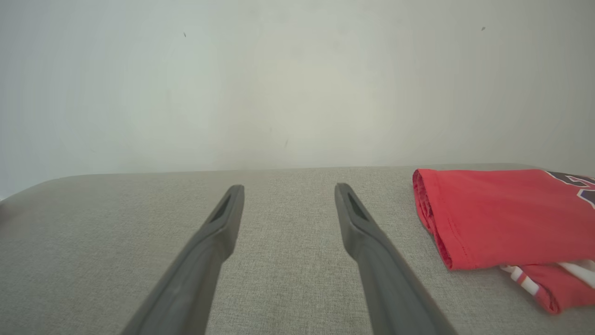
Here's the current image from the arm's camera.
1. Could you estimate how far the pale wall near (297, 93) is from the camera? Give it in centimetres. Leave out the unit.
48.3
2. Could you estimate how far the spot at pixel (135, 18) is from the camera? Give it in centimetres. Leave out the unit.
45.9
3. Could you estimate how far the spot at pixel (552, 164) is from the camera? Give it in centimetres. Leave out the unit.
47.0
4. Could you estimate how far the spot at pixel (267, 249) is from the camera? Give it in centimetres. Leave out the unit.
22.7
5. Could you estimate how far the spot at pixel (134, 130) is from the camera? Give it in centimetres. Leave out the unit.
57.6
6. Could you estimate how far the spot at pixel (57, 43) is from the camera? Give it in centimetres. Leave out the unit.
50.1
